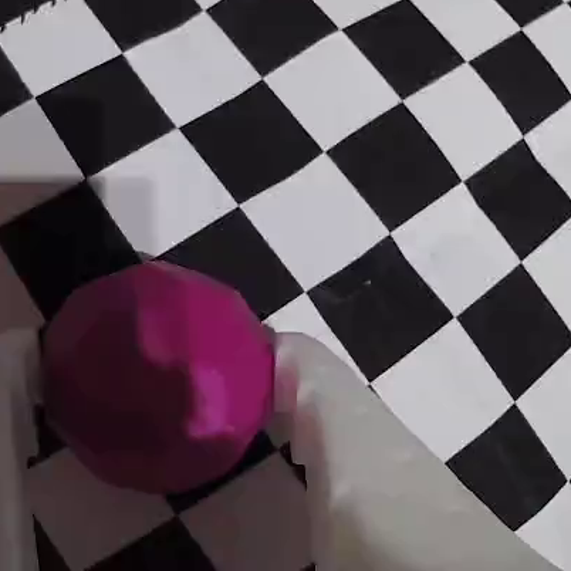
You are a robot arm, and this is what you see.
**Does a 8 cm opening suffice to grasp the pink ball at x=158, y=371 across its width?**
yes

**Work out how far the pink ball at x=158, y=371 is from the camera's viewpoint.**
10.9 cm

